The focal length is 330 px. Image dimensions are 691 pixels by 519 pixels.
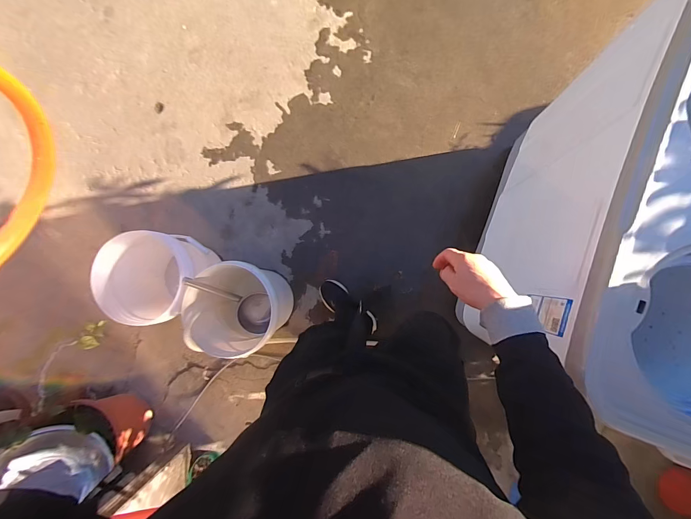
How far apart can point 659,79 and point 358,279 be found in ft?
3.38

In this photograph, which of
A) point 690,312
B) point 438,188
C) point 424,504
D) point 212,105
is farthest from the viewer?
point 212,105

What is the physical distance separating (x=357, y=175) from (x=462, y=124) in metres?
0.48

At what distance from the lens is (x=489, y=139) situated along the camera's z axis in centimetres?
138.7

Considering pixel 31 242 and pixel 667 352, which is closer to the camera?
pixel 667 352

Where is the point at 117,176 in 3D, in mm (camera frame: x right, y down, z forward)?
(-1018, -368, 1490)

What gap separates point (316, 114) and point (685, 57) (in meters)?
1.20

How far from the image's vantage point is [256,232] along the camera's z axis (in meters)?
1.43

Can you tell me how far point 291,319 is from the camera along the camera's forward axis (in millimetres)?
1394

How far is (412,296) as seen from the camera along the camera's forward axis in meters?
1.35

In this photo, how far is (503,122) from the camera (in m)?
1.38

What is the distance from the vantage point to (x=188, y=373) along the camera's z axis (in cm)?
144.3

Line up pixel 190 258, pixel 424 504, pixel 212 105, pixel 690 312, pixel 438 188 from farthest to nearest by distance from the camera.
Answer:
1. pixel 212 105
2. pixel 438 188
3. pixel 190 258
4. pixel 690 312
5. pixel 424 504

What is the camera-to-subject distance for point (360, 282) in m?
1.37

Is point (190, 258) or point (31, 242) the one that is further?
point (31, 242)

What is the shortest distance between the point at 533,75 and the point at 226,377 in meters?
1.80

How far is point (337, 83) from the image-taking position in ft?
4.75

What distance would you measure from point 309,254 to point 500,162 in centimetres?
86.2

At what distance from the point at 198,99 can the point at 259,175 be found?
0.45 metres

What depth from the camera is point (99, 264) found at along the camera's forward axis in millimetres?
1105

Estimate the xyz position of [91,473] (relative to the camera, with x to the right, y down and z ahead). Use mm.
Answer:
(-854, 719, 1123)

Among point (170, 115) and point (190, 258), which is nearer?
point (190, 258)

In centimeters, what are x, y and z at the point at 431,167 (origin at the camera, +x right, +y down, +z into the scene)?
(35.3, -37.9, 137.7)
